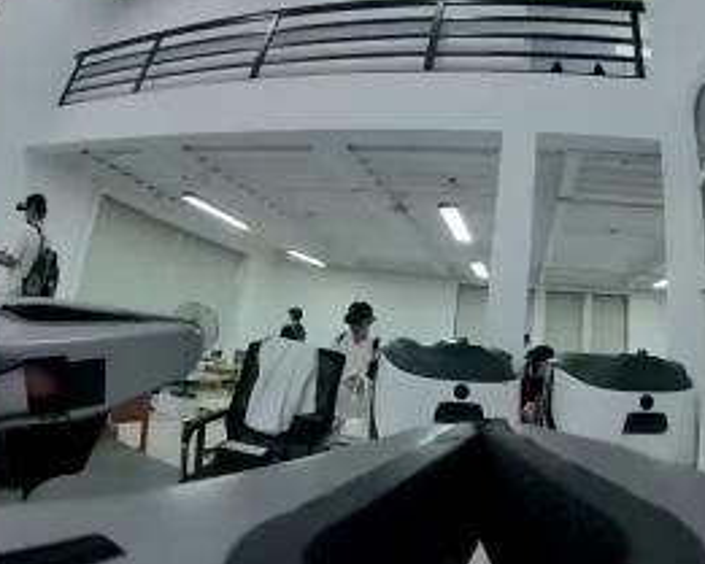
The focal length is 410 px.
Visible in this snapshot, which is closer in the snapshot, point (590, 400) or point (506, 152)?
point (590, 400)

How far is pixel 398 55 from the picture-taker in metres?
2.805

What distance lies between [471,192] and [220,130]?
7.708ft

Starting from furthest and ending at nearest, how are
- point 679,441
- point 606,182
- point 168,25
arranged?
1. point 168,25
2. point 606,182
3. point 679,441

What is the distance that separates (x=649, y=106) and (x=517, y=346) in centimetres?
167.3

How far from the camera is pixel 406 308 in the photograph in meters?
7.234

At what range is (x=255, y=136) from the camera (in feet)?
10.119

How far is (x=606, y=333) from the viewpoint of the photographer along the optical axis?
6007 mm

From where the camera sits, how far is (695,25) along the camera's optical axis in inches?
47.01

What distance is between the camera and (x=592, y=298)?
6131 mm

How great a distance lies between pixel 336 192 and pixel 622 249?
3.729 m

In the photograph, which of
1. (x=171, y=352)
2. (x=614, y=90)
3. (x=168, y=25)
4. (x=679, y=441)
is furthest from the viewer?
(x=168, y=25)

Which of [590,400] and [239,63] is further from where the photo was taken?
[239,63]

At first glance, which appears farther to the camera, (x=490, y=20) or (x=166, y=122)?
(x=166, y=122)

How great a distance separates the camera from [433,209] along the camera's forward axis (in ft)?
14.725

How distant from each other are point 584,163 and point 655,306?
4662 mm

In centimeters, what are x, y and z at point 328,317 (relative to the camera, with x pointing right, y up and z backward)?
(-45.2, -64.2, -775.9)

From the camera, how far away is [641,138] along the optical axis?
1864mm

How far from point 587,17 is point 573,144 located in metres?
1.232

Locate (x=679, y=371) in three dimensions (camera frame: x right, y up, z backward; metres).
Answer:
(1.145, -0.371, -1.169)

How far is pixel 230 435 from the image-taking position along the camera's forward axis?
6.202 feet

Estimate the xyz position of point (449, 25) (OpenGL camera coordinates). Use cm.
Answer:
(65.5, 198.1, -272.5)

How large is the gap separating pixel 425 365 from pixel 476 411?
231 mm
